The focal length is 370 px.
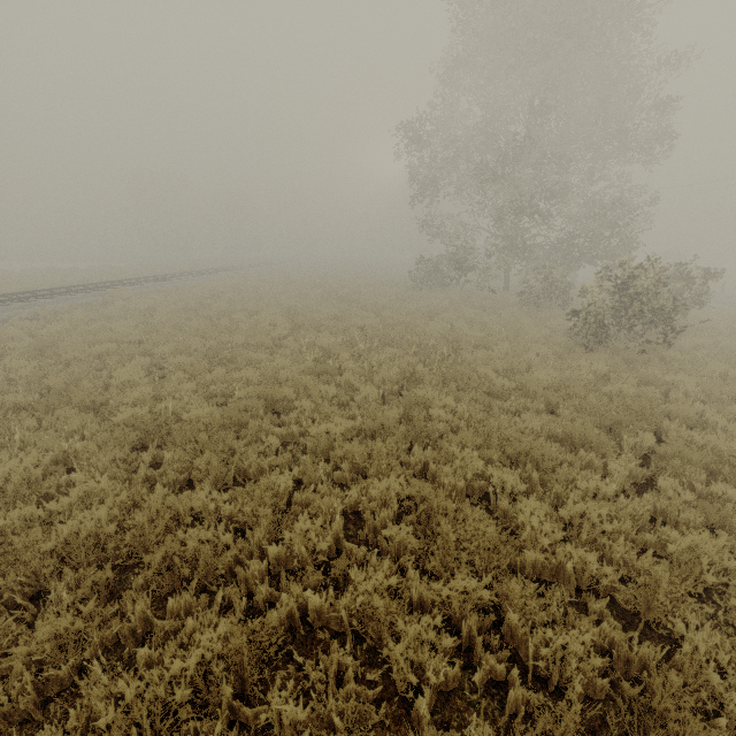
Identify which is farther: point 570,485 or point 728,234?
point 728,234

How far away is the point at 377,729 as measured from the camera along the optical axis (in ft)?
9.41

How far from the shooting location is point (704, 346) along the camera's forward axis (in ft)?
44.7

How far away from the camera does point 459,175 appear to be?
22938 millimetres

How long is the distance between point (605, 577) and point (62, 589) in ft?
18.7

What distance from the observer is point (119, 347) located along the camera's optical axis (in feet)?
35.9

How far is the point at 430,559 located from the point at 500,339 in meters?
11.4

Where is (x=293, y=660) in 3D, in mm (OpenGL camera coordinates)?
(-670, -2645, -3326)

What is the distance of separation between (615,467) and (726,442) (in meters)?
2.25

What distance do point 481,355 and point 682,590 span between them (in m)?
7.89

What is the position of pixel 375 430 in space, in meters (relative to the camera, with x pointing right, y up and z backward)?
(0.14, -1.18, -6.96)

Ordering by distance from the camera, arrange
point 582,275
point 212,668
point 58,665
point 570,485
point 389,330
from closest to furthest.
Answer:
point 212,668 → point 58,665 → point 570,485 → point 389,330 → point 582,275

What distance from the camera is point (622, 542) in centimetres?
434

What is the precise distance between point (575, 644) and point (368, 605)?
1.76 metres

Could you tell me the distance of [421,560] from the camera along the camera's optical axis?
4340mm

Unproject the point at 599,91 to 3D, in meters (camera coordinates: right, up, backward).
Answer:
(13.01, 15.52, -20.66)

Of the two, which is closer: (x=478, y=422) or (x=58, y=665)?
(x=58, y=665)

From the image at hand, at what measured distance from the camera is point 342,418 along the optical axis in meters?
7.52

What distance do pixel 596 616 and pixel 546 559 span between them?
0.88 metres

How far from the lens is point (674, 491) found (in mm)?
5359

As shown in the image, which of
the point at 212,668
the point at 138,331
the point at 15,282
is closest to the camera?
the point at 212,668

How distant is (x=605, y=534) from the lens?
177 inches

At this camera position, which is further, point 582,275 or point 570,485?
point 582,275
